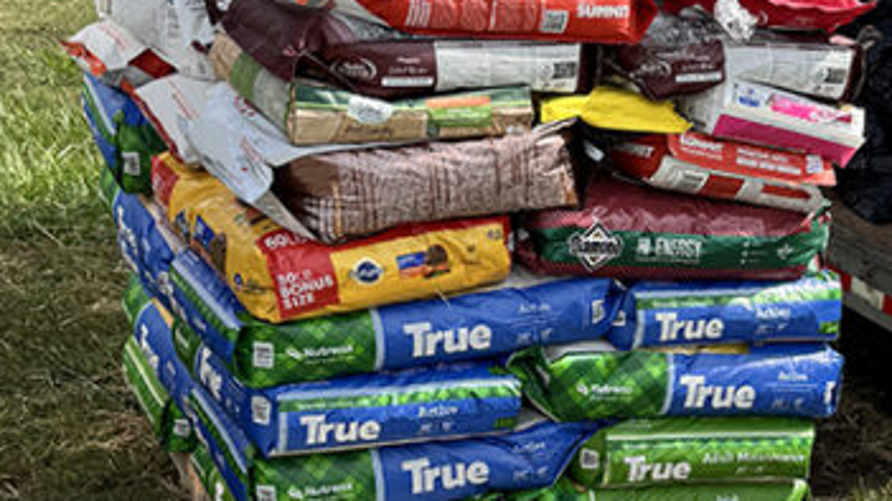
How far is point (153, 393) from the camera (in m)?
5.633
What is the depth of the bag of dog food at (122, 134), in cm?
576.6
